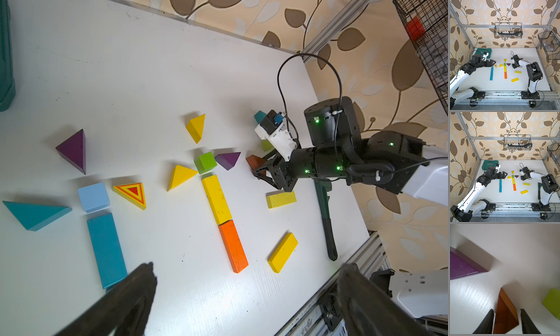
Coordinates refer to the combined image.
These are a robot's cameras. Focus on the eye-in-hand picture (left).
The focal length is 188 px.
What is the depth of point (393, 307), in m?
0.066
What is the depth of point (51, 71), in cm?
29.4
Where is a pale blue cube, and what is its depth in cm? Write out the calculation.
Pixel: (94, 196)
Edge pixels: (90, 185), (97, 210)
Size in pixels = √((97 − 90)² + (210 − 185)²) = 26 px
Actual size ≈ 3.4 cm
Distance = focal length × actual size ÷ size in pixels = 188 × 3.4 ÷ 26 = 24.6 cm
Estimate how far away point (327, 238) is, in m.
0.529
